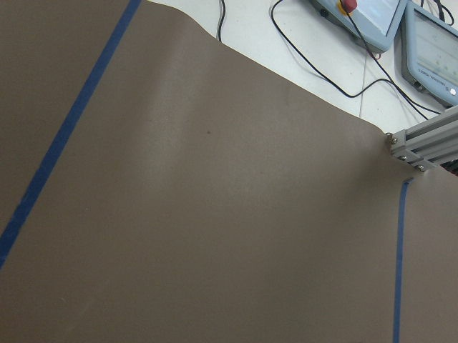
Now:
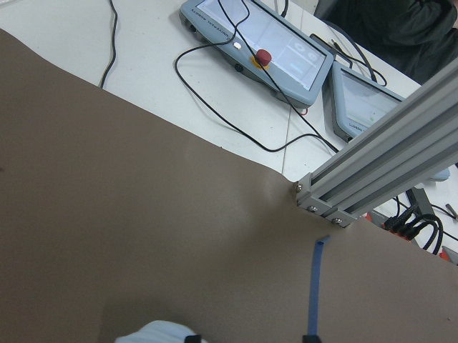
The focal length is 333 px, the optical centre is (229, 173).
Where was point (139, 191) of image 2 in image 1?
[289, 145]
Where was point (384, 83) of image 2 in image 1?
[451, 21]
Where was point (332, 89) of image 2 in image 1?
[404, 31]
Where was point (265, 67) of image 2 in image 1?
[350, 14]
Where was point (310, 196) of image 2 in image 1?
[405, 148]
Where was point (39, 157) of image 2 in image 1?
[228, 122]
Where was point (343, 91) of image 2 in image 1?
[414, 34]
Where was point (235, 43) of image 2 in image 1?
out of view
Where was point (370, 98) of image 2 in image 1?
[437, 40]
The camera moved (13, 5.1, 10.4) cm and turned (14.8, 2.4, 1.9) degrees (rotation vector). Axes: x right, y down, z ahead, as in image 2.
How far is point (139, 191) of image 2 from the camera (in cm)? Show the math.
Same point in image 1: (289, 145)
Lens distortion: small
Corrected for the turn = (289, 145) rotated by (-14.8, -2.4, -1.9) degrees = (276, 230)
Disparity in x = 276 - 139 = 137 px
Pixels from centre = 276 - 229 = 47 px
Depth = (focal length * move right - pixels from centre * move ahead) / disparity = (333 * 13 - 47 * 10.4) / 137 = (4329 - 488.8) / 137 = 3840.2 / 137 = 28.0 cm
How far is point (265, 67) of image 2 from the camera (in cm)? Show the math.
Same point in image 1: (350, 14)
Lens distortion: small
Corrected for the turn = (350, 14) rotated by (-14.8, -2.4, -1.9) degrees = (322, 108)
Disparity in x = 322 - 265 = 57 px
Pixels from centre = 322 - 229 = 93 px
Depth = (focal length * move right - pixels from centre * move ahead) / disparity = (333 * 13 - 93 * 10.4) / 57 = (4329 - 967.2) / 57 = 3361.8 / 57 = 59.0 cm
